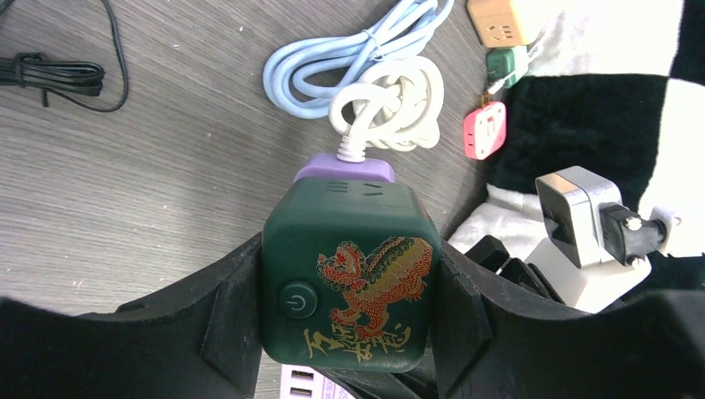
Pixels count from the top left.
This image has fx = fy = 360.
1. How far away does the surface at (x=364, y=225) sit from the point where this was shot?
Estimated at 11.1 cm.
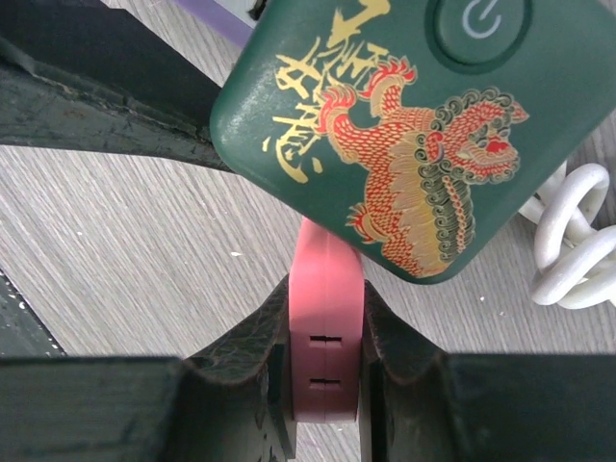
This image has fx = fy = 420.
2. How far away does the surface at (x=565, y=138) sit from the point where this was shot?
Estimated at 6.5 cm.
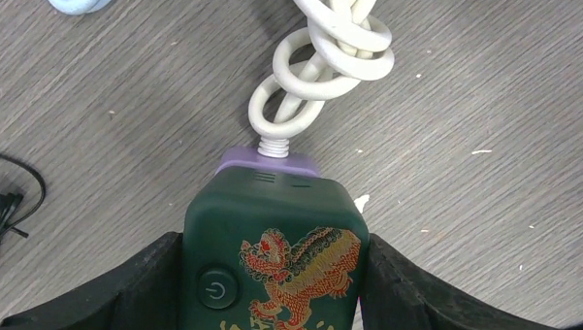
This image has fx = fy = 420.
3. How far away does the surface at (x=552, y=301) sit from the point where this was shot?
Estimated at 23.4 cm.
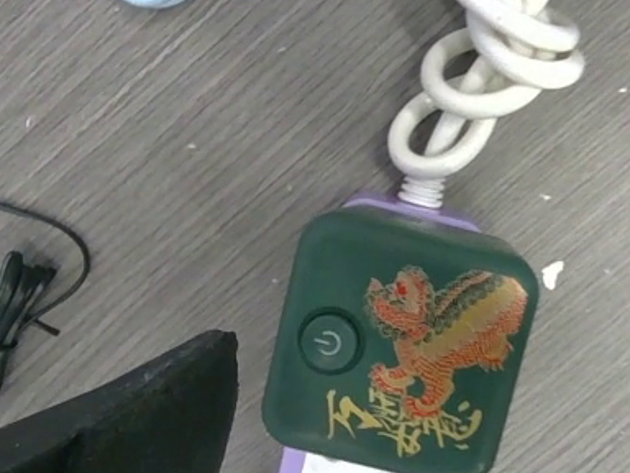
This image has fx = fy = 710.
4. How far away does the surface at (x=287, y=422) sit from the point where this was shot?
Estimated at 16.5 cm.
